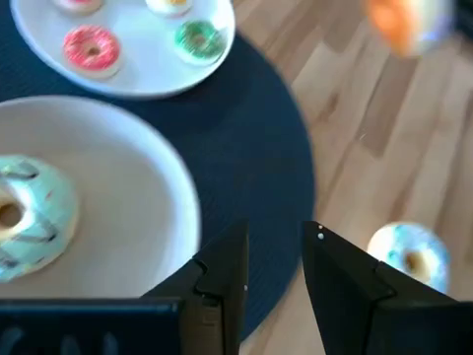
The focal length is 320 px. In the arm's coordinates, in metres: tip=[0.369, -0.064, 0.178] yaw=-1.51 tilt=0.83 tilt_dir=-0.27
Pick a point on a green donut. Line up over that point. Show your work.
Green donut: at (4, 213)
Spot straight below the gripper: (194, 286)
Gap right in the image ≈ -0.135 m
Gap up in the image ≈ 0.038 m
Image right, in the arm's axes = (cos(yaw), sin(yaw)) = (cos(-1.51), sin(-1.51)) = (0.061, -0.998)
Image up, in the arm's axes = (-sin(yaw), cos(yaw)) = (0.998, 0.061)
Move = gap right × image right + gap up × image up = -0.135 × (0.061, -0.998) + 0.038 × (0.998, 0.061) = (0.030, 0.137) m
New position = tip + move = (0.369, -0.064) + (0.030, 0.137) = (0.399, 0.073) m
Distance to move = √(0.030² + 0.137²) = 0.140 m
Lined up to begin with (within 0.02 m)? 0.140 ≥ 0.02, so no
